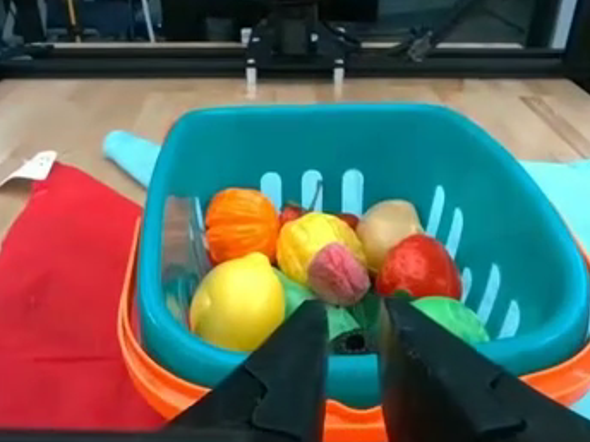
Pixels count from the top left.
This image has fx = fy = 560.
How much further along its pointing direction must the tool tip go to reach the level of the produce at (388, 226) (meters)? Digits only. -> 0.211
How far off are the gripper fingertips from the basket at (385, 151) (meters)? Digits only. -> 0.258
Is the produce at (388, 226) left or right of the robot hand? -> right
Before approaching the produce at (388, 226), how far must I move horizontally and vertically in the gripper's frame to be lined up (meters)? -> right: 0.039, then down: 0.056
